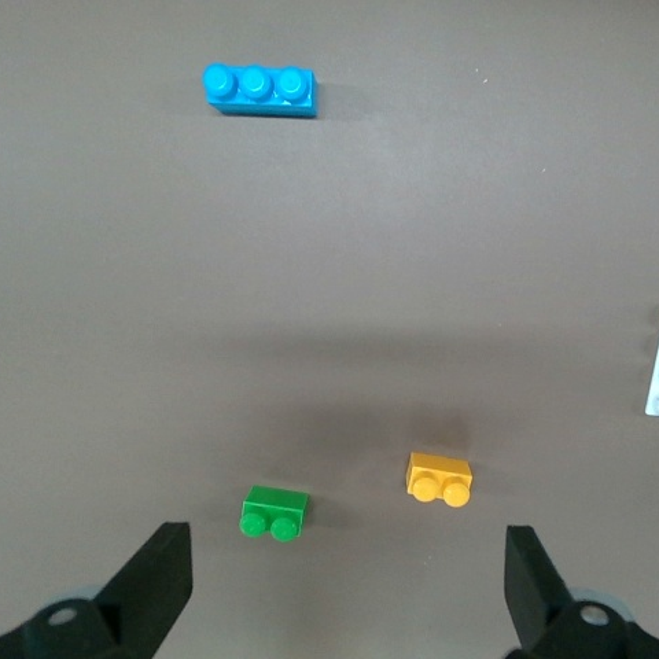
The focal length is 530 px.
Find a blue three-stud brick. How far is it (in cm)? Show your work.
Position in the image: (238, 89)
Opposite edges: (204, 88), (314, 92)
Size in the image = √((314 - 204)² + (92 - 88)²) = 110 px
Physical size ≈ 9.5 cm
Depth = focal length × physical size / size in the image = 530 × 9.5 / 110 = 45.8 cm
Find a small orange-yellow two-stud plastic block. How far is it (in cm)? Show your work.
Position in the image: (433, 477)
Opposite edges: (406, 474), (470, 485)
Size in the image = √((470 - 406)² + (485 - 474)²) = 65 px
Physical size ≈ 6.6 cm
Depth = focal length × physical size / size in the image = 530 × 6.6 / 65 = 53.8 cm
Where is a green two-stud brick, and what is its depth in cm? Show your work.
Position in the image: (272, 508)
Opposite edges: (243, 509), (302, 518)
Size in the image = √((302 - 243)² + (518 - 509)²) = 60 px
Physical size ≈ 6.1 cm
Depth = focal length × physical size / size in the image = 530 × 6.1 / 60 = 53.9 cm
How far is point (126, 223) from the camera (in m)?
0.53
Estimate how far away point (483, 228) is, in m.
0.53
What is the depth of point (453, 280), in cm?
53.8
